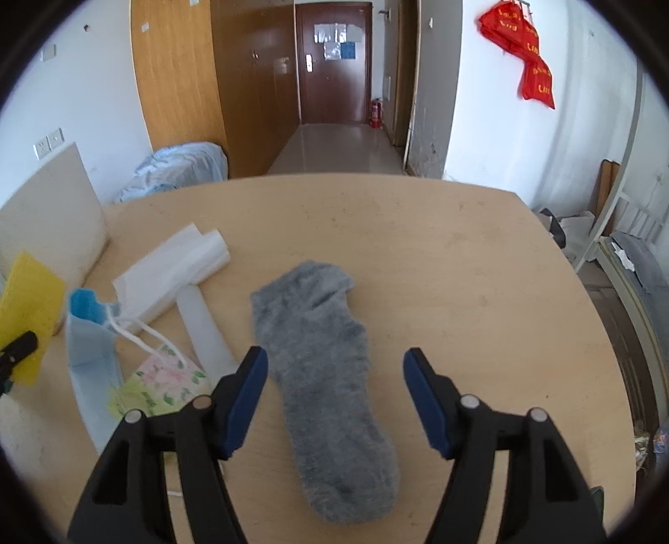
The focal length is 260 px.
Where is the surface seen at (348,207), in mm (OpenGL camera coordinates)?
(14, 84, -270)

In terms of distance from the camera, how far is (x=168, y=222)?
27.1 cm

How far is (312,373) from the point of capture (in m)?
0.138

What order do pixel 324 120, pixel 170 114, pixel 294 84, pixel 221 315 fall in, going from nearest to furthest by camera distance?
pixel 221 315 → pixel 170 114 → pixel 294 84 → pixel 324 120

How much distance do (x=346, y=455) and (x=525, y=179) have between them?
70.81 inches

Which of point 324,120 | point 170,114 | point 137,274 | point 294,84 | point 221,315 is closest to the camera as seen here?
point 221,315

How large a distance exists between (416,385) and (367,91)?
12.968ft

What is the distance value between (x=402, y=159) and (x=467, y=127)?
1.279m

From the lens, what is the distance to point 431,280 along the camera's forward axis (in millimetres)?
198

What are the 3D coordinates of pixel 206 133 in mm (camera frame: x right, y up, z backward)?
(-772, 910, -1201)

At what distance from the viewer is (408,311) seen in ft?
0.586

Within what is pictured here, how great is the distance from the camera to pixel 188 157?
1.110 meters

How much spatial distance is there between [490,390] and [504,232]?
19.5 centimetres

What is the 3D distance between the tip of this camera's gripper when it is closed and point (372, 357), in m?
0.036

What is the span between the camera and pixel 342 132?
294.4cm

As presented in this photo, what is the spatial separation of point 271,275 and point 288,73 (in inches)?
131.21

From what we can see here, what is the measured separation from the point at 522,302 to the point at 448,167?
53.01 inches

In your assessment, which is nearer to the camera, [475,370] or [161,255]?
[475,370]

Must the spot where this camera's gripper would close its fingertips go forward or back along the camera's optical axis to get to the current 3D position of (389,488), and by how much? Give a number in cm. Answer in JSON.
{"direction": "back", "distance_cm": 3.6}

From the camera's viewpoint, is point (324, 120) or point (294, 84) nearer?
point (294, 84)

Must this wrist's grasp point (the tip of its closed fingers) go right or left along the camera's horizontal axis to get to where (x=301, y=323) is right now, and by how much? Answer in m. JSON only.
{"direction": "left", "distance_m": 0.022}

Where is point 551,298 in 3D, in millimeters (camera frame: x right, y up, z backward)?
(209, -13, -181)

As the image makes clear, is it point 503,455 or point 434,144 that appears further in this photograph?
point 434,144

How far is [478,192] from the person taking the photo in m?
0.306

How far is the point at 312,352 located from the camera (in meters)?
0.146

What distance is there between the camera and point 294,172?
2.057 m

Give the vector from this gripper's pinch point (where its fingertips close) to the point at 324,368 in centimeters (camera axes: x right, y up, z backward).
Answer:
(-0.7, -1.1, -0.9)
